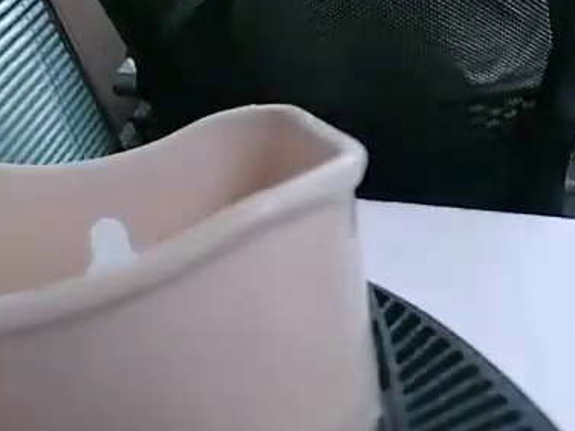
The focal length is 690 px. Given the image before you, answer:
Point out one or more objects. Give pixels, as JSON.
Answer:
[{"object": "basket wall", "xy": [141, 283]}]

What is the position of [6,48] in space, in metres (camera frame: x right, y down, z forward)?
(-0.360, -0.217, 0.938)

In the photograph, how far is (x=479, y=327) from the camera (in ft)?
1.14

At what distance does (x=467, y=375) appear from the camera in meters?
0.10

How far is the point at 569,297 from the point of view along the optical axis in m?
0.35

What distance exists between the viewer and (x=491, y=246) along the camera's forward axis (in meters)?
0.38

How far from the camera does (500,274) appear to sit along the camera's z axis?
37.0 cm

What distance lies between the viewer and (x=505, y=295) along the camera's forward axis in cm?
36.0

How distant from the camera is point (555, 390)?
1.043 feet

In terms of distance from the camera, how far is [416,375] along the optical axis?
0.10m
